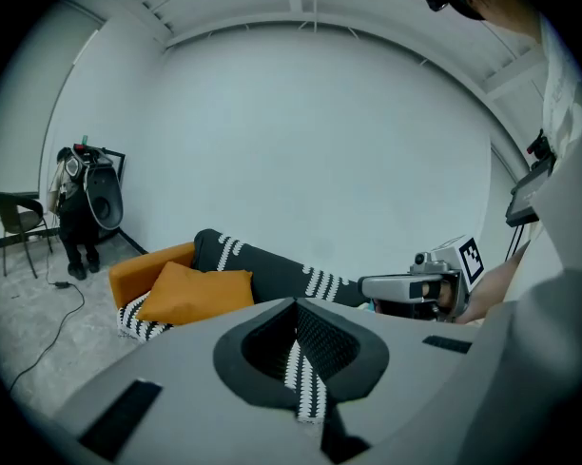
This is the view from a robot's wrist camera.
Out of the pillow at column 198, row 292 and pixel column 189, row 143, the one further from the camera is pixel column 189, row 143.
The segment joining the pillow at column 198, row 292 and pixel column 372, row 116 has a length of 142.8 centimeters.
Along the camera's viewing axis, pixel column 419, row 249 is 80.2 centimeters out.
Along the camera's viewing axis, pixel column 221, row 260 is 88.2 centimeters out.
